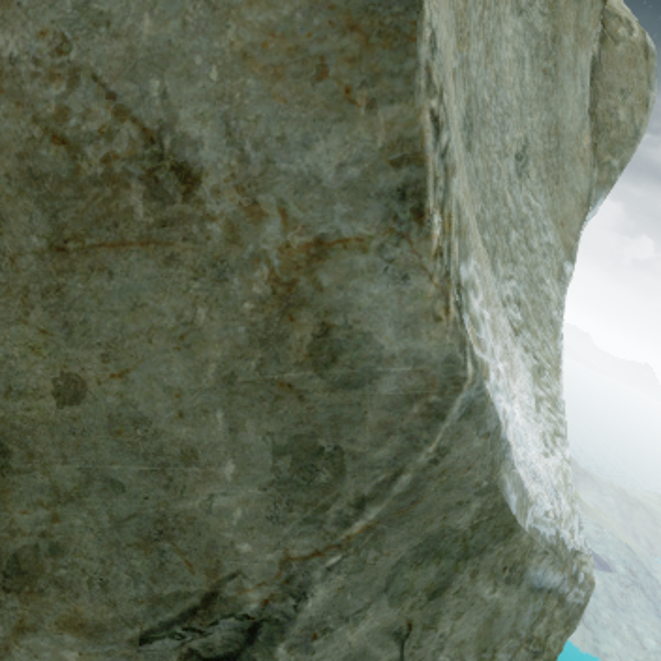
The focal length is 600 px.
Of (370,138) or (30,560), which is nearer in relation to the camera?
(370,138)

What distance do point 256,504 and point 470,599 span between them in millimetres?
746

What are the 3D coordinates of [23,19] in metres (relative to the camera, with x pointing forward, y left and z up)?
(1.07, 0.60, 0.61)

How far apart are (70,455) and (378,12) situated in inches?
42.4

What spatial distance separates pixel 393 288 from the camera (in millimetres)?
1165

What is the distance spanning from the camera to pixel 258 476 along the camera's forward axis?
1.27 metres

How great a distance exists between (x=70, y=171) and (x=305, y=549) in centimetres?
93

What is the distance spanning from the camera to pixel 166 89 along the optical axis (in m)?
1.10

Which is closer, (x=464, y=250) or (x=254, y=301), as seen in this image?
(x=254, y=301)

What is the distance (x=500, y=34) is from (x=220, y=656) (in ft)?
8.80

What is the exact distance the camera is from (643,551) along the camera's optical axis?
3026 inches

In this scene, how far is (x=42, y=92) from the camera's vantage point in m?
1.10

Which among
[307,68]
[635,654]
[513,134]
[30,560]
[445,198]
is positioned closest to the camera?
[307,68]

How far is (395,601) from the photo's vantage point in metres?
1.53

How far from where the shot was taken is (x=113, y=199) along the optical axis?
114 cm

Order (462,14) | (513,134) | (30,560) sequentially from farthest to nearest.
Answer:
(513,134)
(462,14)
(30,560)

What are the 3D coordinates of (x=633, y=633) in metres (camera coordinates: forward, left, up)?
(53.62, -23.02, -23.59)

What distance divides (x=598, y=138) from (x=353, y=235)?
17.2ft

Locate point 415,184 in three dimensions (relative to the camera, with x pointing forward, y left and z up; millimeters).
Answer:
(1132, -148, 269)

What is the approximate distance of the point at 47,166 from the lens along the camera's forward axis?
1.12 m

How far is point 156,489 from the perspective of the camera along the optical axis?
1.27 metres

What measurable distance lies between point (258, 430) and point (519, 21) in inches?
106
